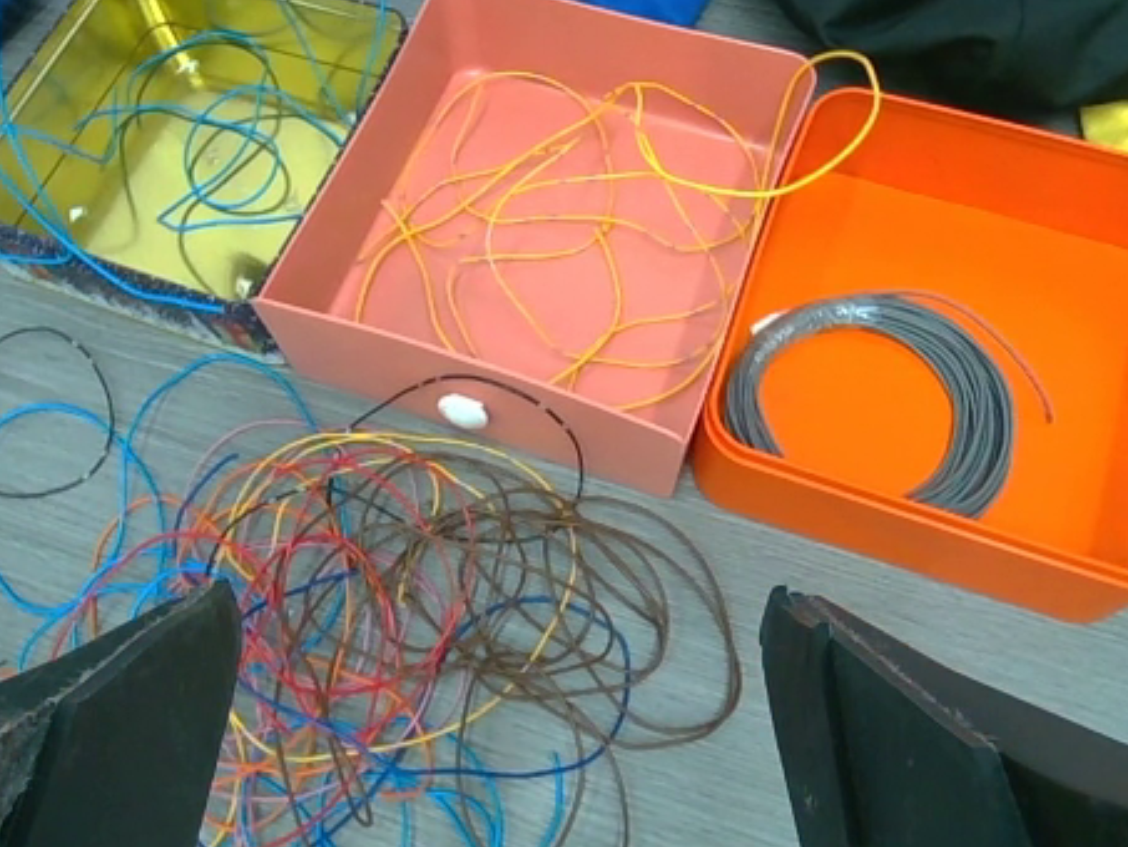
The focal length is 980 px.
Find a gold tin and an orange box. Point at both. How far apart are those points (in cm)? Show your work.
Gold tin: pixel (163, 41), depth ≈ 51.9 cm
Orange box: pixel (1104, 260), depth ≈ 44.3 cm
Gap across the image ≈ 47.9 cm
Depth gap = 51.9 − 44.3 = 7.6 cm
Total distance = √(gap across the image² + depth gap²) = √(47.9² + 7.6²) = 48.5 cm
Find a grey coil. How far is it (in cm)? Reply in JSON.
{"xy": [967, 484], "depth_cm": 40.4}
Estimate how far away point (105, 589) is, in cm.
42.1
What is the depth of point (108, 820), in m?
0.104
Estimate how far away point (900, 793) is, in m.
0.103
